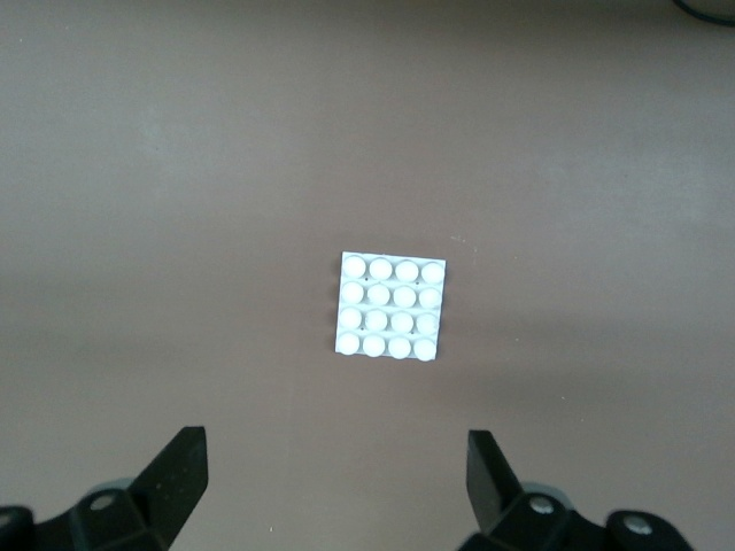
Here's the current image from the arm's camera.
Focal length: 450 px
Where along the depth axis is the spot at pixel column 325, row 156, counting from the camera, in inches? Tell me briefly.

Looks like 21.0 inches.

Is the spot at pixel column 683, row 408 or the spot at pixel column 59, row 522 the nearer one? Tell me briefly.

Closer: the spot at pixel column 59, row 522

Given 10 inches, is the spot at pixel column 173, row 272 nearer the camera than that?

no

